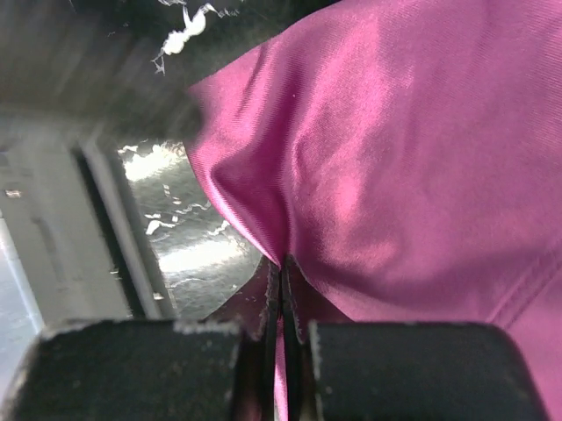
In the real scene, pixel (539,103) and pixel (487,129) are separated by 0.6 in, point to point.
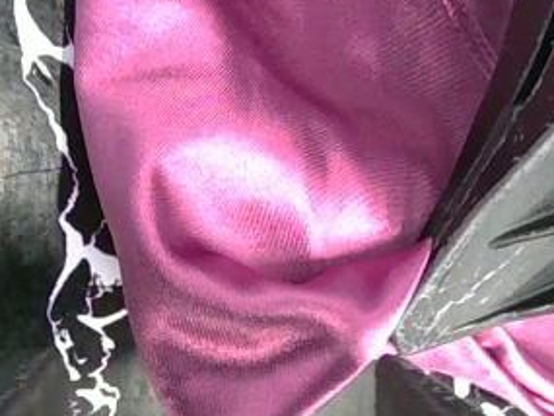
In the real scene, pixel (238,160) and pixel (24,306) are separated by 2.1 in, point to point.
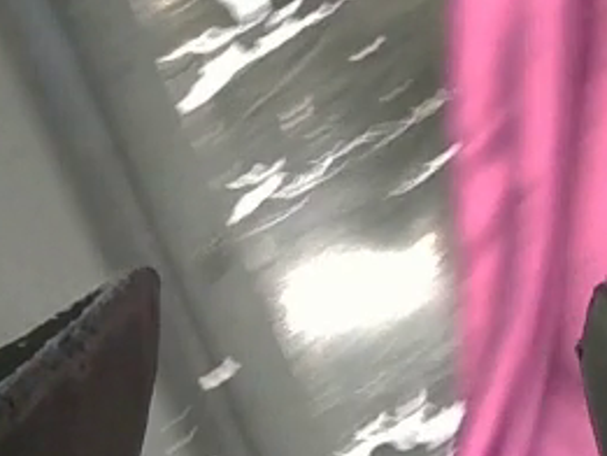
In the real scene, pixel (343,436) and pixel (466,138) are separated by 3.8 in, point to point.
